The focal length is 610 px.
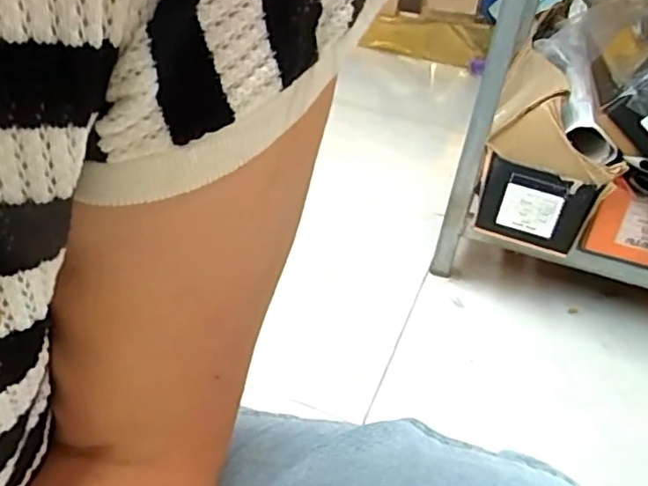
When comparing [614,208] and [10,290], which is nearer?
[10,290]

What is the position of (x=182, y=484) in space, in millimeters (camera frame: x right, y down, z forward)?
(-50, 86, 216)

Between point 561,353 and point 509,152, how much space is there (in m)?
0.39

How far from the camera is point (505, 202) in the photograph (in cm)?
112.5

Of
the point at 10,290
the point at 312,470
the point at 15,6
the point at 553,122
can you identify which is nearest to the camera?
the point at 15,6

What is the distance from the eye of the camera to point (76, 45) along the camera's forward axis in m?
0.12

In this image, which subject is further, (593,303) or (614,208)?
(593,303)

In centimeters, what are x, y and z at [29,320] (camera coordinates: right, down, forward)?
(-6.8, 1.8, 14.0)

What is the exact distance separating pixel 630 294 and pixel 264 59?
1.28 metres

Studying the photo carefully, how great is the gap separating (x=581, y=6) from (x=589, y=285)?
1.33m

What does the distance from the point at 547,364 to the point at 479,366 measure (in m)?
0.16

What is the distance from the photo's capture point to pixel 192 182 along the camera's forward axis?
0.15 m

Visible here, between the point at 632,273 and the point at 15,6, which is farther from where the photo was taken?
the point at 632,273

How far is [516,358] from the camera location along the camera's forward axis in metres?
1.10

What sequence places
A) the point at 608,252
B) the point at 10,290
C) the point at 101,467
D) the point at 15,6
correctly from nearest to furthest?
the point at 15,6
the point at 10,290
the point at 101,467
the point at 608,252

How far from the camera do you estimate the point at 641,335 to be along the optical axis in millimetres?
1162

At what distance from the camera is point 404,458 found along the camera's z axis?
244 mm

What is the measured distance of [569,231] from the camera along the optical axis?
110.2 centimetres

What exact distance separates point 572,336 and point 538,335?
6.5cm

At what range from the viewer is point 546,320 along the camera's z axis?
1223 mm

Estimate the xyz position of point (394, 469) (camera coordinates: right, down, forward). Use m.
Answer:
(0.028, 0.088, 0.236)

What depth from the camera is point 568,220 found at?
109.3 cm

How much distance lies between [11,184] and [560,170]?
1070mm
